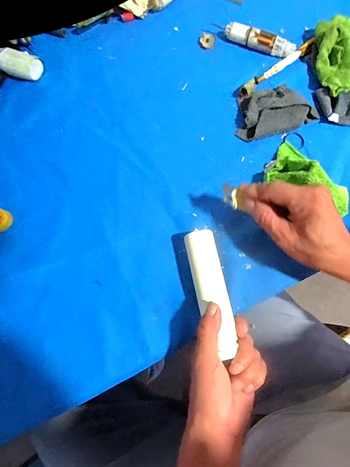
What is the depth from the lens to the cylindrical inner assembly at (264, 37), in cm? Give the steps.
Edge pixels: (224, 29), (293, 51)
Physical size parallel to the image plane ≈ 11.3 cm
Size in pixels = sqrt((293 - 224)^2 + (51 - 29)^2) = 72 px
Focal length ≈ 260 px
Depth = focal length * physical size / size in pixels = 260 * 11.3 / 72 = 40.8 cm
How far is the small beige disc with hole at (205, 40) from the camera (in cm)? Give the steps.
Edge pixels: (206, 32), (206, 50)
Physical size parallel to the image plane ≈ 2.8 cm
Size in pixels = 50 - 32 = 18 px
Depth = focal length * physical size / size in pixels = 260 * 2.8 / 18 = 40.4 cm
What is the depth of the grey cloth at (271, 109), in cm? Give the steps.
Edge pixels: (235, 133), (318, 113)
Physical size parallel to the image plane ≈ 12.2 cm
Size in pixels = sqrt((318 - 235)^2 + (133 - 113)^2) = 85 px
Depth = focal length * physical size / size in pixels = 260 * 12.2 / 85 = 37.3 cm
